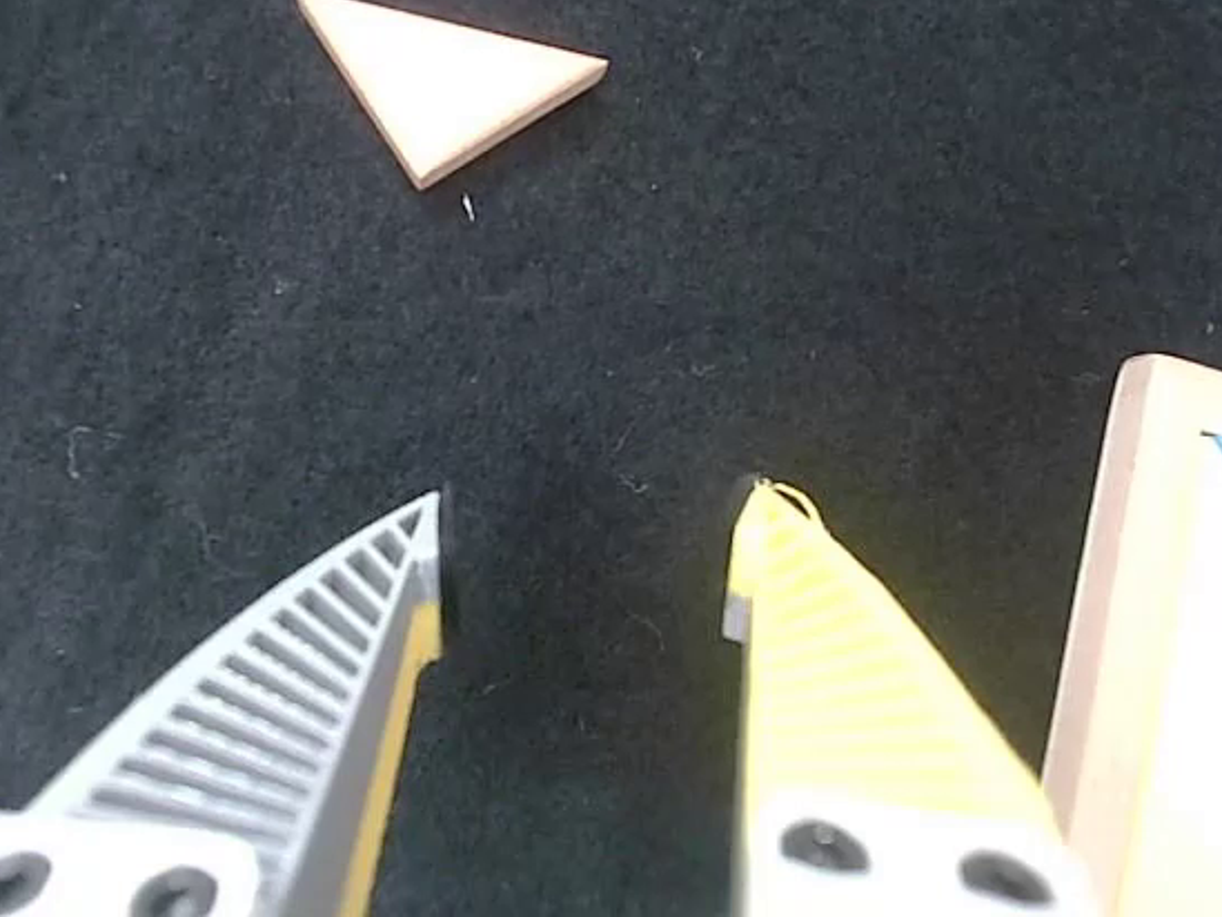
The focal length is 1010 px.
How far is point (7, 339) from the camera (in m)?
0.155
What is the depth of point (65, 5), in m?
0.162
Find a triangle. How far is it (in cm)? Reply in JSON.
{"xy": [450, 72], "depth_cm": 15.5}
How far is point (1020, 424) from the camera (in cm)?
16.4
